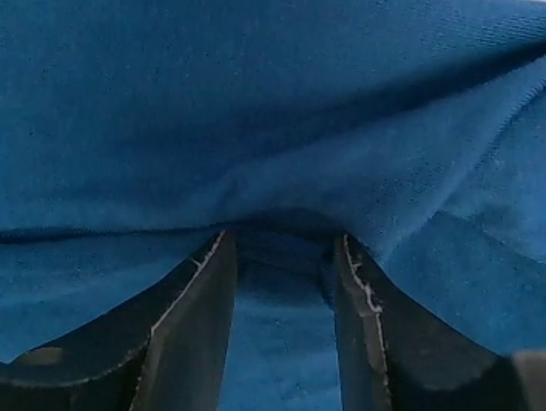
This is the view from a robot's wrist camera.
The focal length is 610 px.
Please tell me the depth of the navy cloth @ 201,50 as seen from the camera. In mm, please. Number only.
Answer:
122
What's the straight distance from the navy cloth @ 201,50 over to the surface at 147,142? In mm, please. Number only.
Answer:
26
Give me the range from the camera to the surface at 145,93. In mm, please. Number only.
Answer:
128
Is the surface at 147,142 nearer the camera than the surface at 264,297, or is it the reverse?
Answer:
surface at 147,142
Nearer to camera: the surface at 283,30, or the surface at 184,210?
Answer:
surface at 283,30
Please report the distance between the lens and the surface at 477,200. In mm, please. Number only.
Answer:
130
